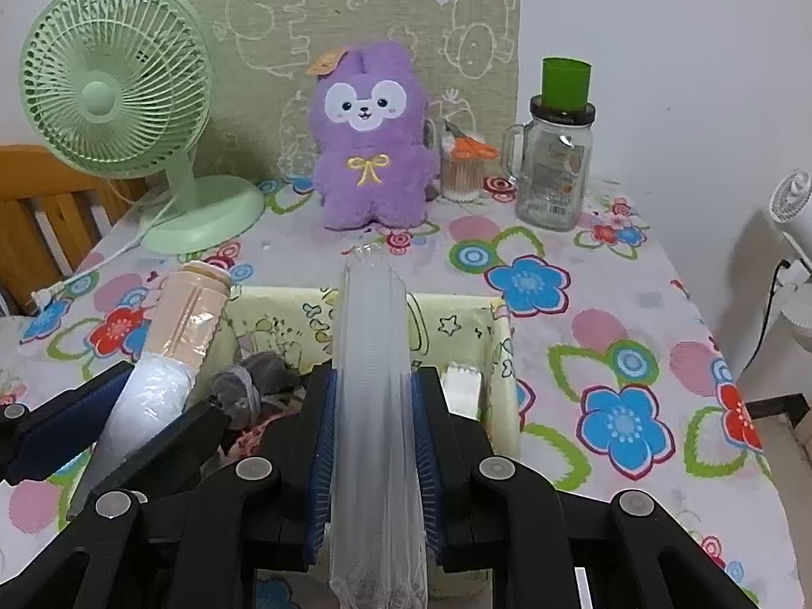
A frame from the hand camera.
Question: If you crop this photo a little at a time from the top edge, which of the green fan at pixel (117, 76) or the purple plush at pixel (373, 170) gets cut off first?
Answer: The green fan

Question: As a diptych made by cutting this image in two, which panel omits the green fan at pixel (117, 76), left or right?
Answer: Right

